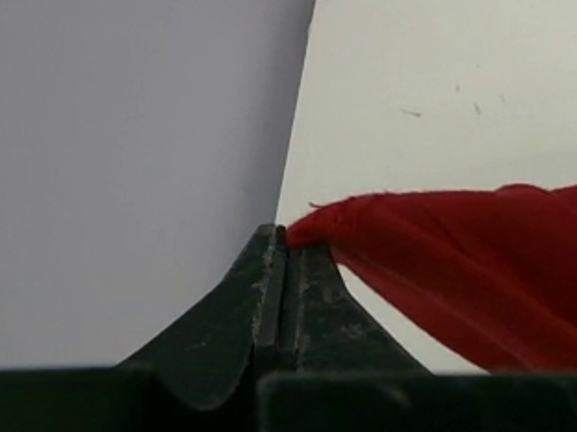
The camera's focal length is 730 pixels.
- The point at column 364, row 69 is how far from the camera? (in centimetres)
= 58.8
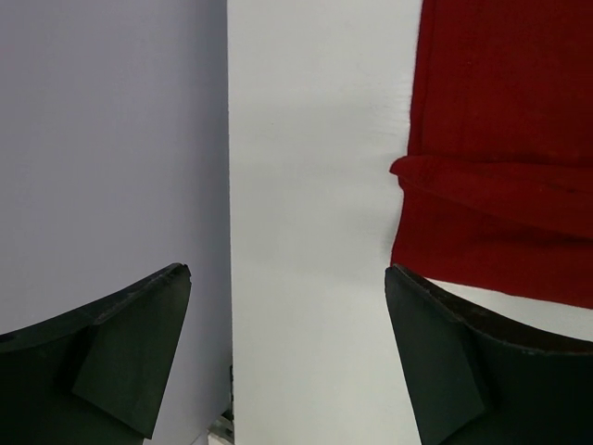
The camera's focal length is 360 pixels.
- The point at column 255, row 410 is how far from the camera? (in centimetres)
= 40.1
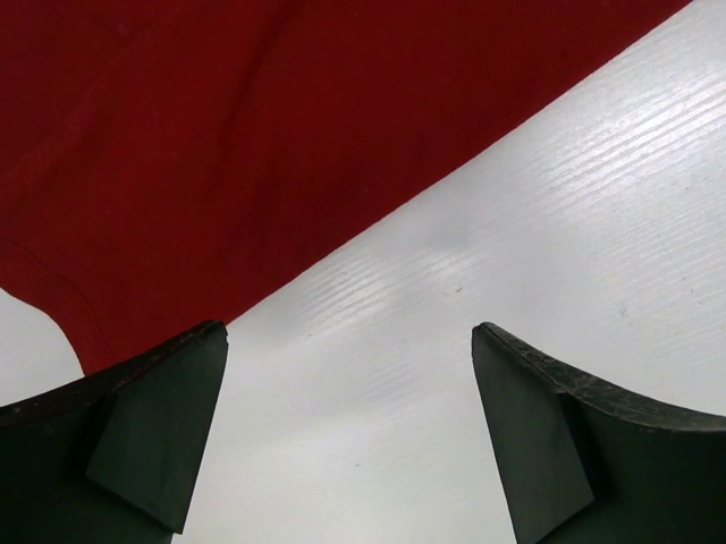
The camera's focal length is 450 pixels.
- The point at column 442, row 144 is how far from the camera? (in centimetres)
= 18.6
